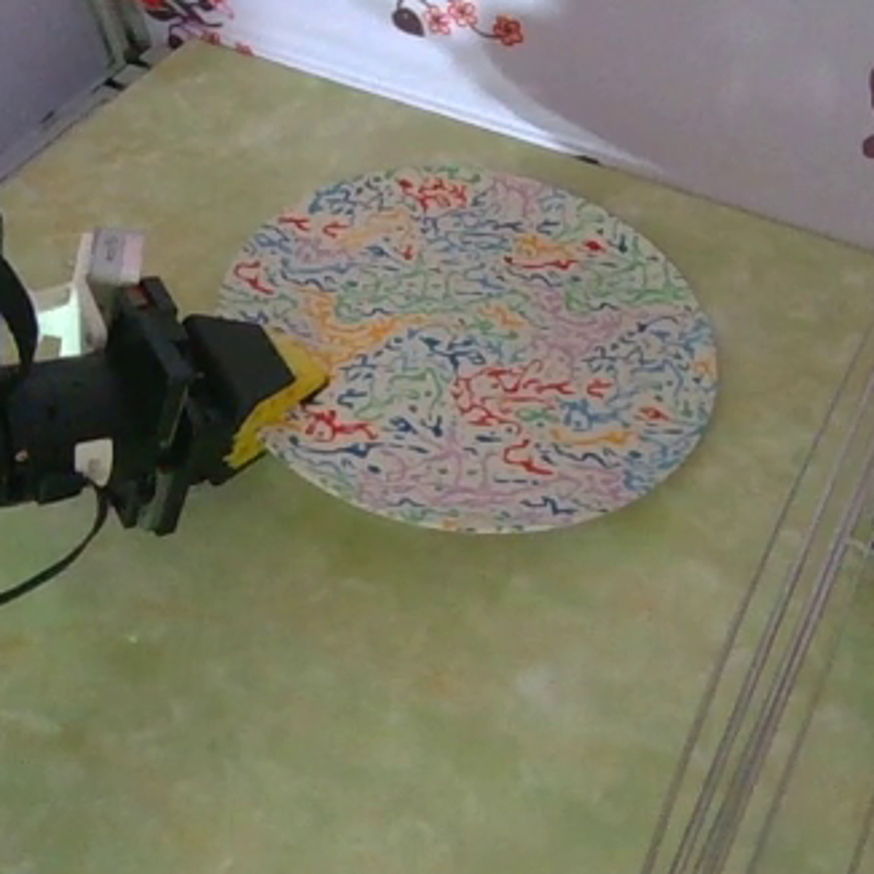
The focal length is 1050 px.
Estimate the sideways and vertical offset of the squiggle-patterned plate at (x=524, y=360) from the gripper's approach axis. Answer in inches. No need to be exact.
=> right by 2in; down by 7in
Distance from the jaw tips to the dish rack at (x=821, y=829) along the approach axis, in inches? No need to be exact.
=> around 8in
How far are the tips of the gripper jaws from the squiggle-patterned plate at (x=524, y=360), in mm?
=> around 436mm
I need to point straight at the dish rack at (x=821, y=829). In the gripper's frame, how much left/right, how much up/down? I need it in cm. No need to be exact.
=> right by 14cm; down by 26cm
